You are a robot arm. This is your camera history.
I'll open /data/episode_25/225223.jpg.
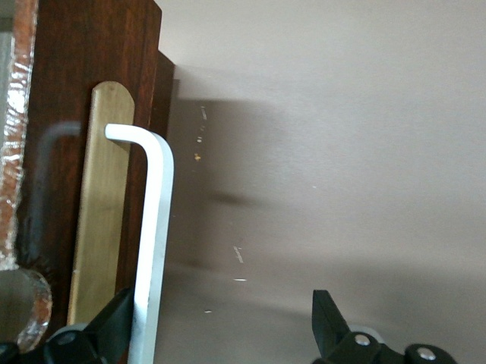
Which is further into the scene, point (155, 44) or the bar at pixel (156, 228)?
Point (155, 44) is farther.

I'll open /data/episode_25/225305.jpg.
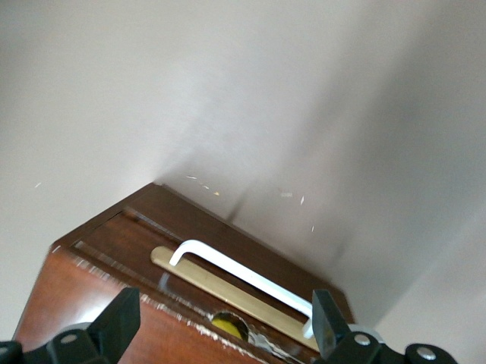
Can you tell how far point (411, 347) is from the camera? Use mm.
98 mm or so.

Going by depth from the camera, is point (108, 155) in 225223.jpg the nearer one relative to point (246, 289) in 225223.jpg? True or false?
True.

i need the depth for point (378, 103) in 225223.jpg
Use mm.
Around 250 mm.

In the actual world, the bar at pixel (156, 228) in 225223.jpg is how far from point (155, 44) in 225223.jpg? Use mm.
Estimated: 125 mm.

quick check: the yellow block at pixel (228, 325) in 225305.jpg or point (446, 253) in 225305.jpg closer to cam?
That would be the yellow block at pixel (228, 325) in 225305.jpg.

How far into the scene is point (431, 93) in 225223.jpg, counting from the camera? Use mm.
239 mm from the camera.

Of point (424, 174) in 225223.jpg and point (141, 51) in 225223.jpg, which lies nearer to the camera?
It looks like point (141, 51) in 225223.jpg is nearer.

